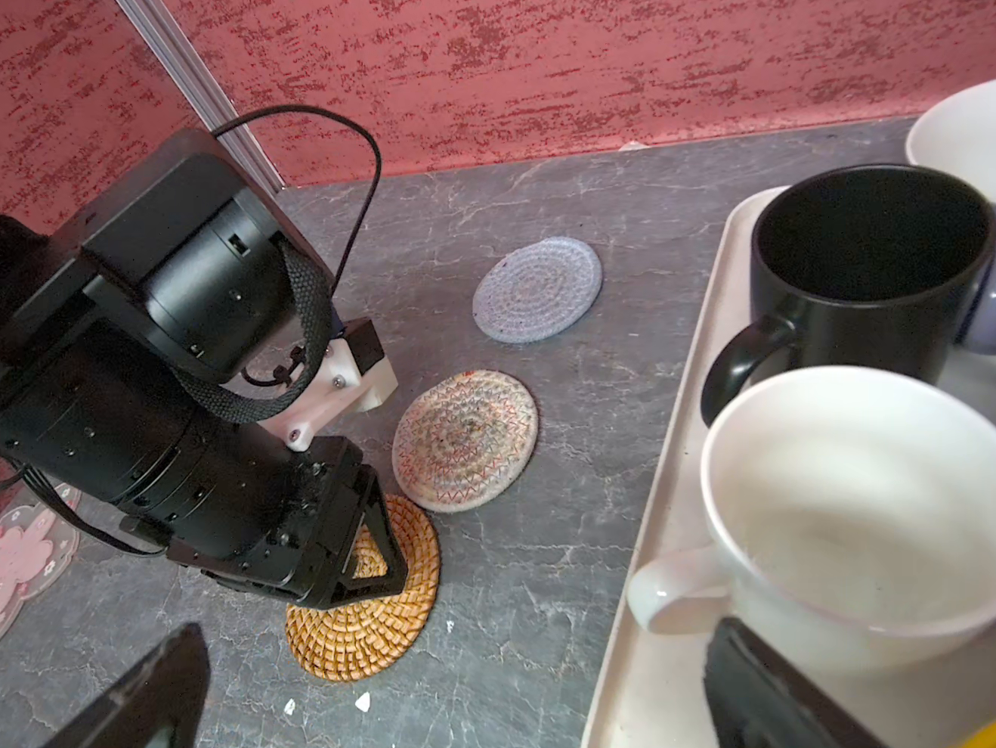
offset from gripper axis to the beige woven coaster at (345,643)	6 cm to the left, 18 cm down
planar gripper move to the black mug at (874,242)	20 cm to the right, 3 cm up
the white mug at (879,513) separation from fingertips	20 cm
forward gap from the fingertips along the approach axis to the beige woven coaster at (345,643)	13 cm
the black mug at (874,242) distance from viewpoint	24 cm
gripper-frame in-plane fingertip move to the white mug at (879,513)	17 cm to the right, 5 cm down
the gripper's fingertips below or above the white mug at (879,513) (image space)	below
